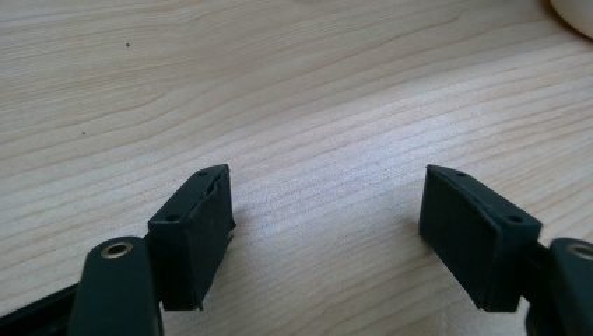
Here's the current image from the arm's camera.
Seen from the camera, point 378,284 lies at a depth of 3.8 in.
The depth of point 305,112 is 5.2 in.
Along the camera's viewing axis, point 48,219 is 4.3 in out.
